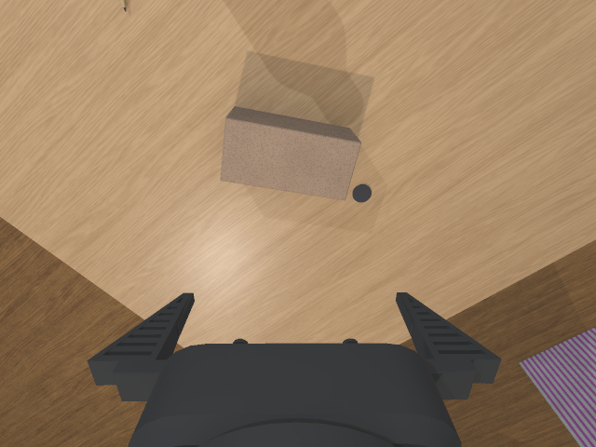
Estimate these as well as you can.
At what distance from the camera does the spot at pixel (503, 409) appear? Report lengths in inches. Around 80.5 in.
At what distance from the camera does the box seen at (288, 154) appear? Report lengths in inches. Around 11.2 in.
At what distance from the camera does the coin seen at (361, 193) appear? Report lengths in inches. Around 14.4 in.
At what distance from the camera does the spot at pixel (490, 56) appear? Report lengths in inches. Around 12.1 in.
At what distance from the camera does the spot at pixel (499, 326) appear? Report lengths in inches. Around 67.2 in.
